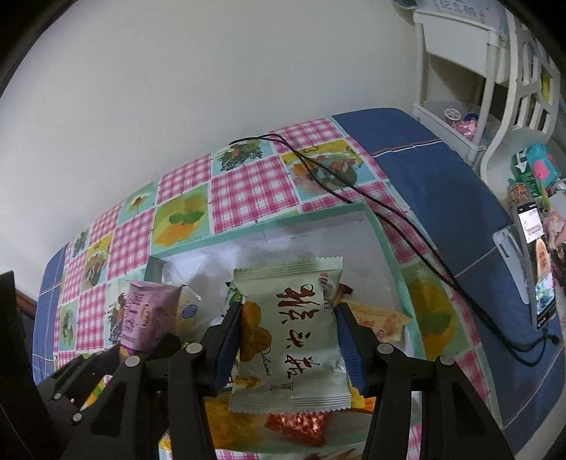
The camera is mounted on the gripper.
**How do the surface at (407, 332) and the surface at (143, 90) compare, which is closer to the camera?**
surface at (407, 332)

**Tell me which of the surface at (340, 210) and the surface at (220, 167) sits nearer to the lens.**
surface at (340, 210)

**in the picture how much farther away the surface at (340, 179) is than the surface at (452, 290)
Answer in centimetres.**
9.0

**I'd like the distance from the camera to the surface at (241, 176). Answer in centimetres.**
33.3

